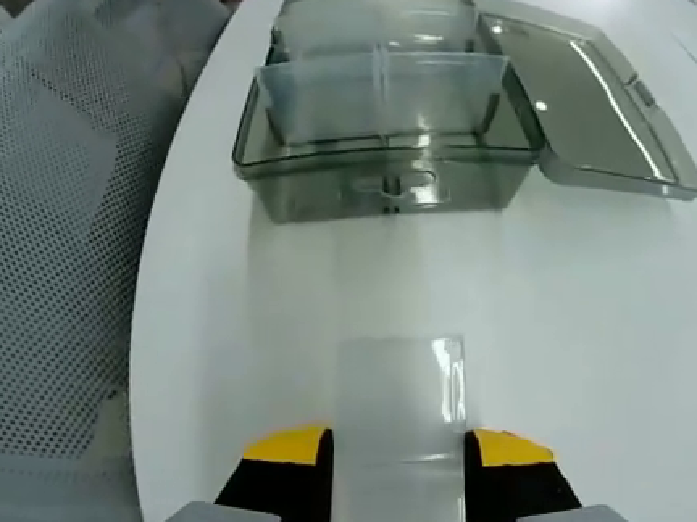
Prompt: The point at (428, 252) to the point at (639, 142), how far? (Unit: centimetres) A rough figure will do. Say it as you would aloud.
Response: Fourteen centimetres

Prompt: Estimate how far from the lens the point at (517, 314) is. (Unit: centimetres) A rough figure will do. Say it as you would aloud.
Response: Thirteen centimetres

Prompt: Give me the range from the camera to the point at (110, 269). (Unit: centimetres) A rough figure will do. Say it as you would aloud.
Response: Sixteen centimetres

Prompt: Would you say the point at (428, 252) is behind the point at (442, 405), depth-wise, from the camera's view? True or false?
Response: True

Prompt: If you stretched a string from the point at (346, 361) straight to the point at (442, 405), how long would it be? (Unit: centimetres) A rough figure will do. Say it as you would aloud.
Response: Four centimetres

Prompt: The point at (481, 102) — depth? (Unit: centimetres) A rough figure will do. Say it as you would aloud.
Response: Fourteen centimetres

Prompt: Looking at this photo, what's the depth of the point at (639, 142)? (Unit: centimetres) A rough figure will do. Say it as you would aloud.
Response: Thirteen centimetres

